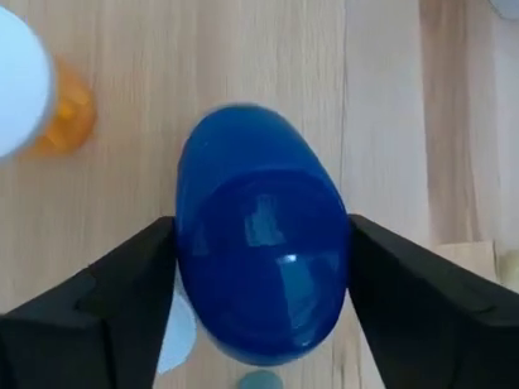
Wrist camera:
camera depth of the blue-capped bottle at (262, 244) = 87 millimeters
